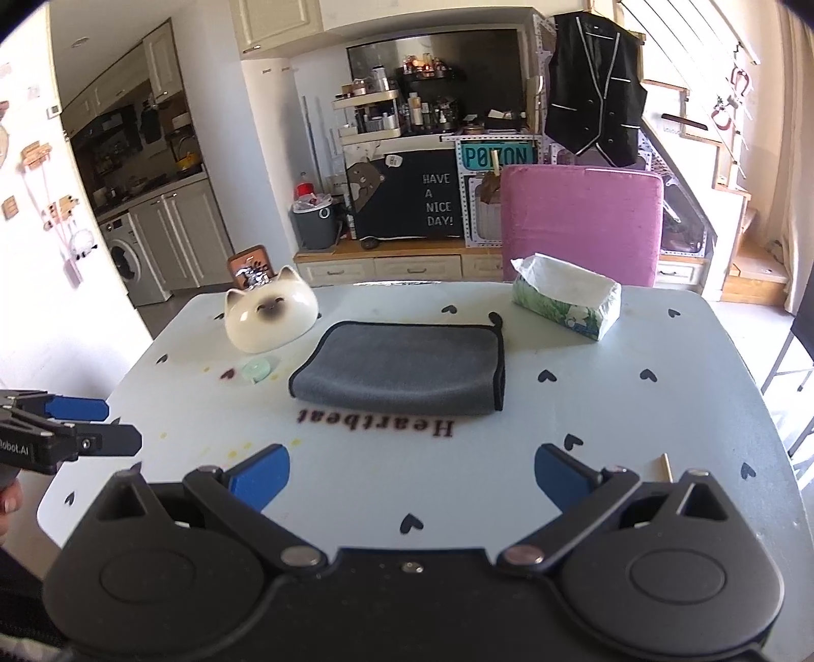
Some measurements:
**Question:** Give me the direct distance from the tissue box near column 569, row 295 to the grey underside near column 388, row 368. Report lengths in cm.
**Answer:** approx. 29.6 centimeters

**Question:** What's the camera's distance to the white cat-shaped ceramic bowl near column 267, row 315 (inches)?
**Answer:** approx. 23.9 inches

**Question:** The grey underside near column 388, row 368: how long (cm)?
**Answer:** approx. 27.9 centimeters

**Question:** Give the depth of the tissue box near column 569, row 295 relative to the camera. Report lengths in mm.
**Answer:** approx. 539 millimeters

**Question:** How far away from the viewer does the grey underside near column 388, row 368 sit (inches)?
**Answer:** approx. 21.7 inches

